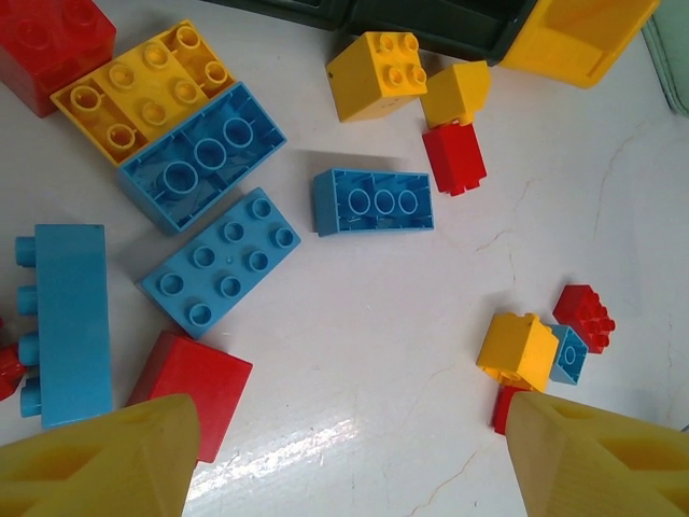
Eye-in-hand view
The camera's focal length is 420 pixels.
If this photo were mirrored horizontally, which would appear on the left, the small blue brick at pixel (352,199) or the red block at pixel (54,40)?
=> The small blue brick.
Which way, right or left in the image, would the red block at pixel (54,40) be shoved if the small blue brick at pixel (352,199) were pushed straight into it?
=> Left.
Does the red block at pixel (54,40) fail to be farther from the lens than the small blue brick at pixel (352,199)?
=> Yes.
